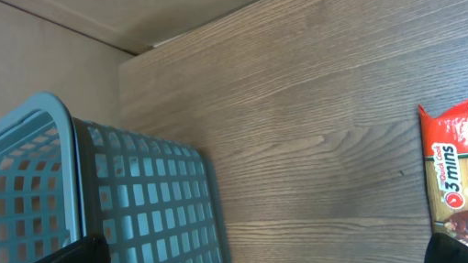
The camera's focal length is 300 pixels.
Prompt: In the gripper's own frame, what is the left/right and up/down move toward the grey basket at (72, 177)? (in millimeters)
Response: 180 mm to the left, 82 mm down

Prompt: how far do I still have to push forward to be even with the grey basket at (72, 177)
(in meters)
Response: 0.171 m

